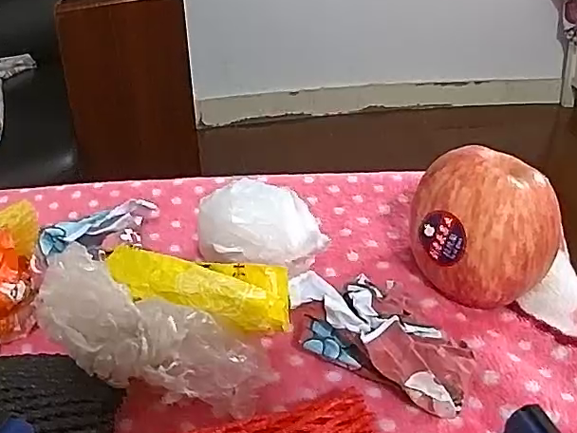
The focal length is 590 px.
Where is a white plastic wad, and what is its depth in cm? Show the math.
Position in the image: (256, 220)
Endpoints: (198, 214), (327, 237)
Size in pixels = sqrt((327 - 198)^2 + (237 - 214)^2) = 131 px
Real size ≈ 6.5 cm
Depth = focal length * real size / size in pixels = 590 * 6.5 / 131 = 29.3 cm
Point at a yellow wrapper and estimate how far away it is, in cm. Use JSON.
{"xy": [199, 287], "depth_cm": 24.8}
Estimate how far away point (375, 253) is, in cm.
32.1
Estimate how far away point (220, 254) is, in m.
0.291
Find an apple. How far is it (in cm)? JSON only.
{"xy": [489, 239], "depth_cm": 25.6}
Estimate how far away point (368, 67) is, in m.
1.603
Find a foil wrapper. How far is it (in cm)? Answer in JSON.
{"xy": [380, 334], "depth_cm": 23.1}
